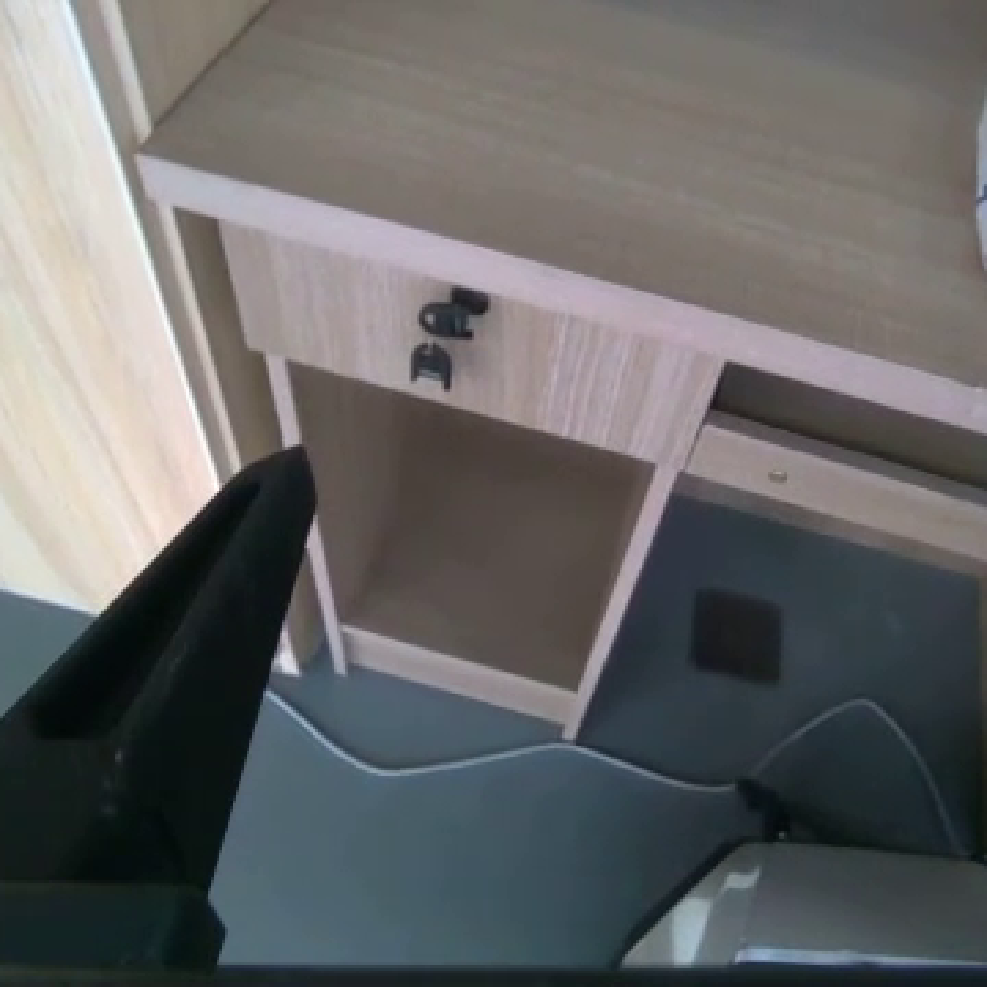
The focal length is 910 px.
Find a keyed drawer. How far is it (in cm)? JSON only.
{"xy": [560, 374], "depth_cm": 53.2}
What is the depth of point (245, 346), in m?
0.63
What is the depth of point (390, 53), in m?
0.54
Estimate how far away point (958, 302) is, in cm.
48.0
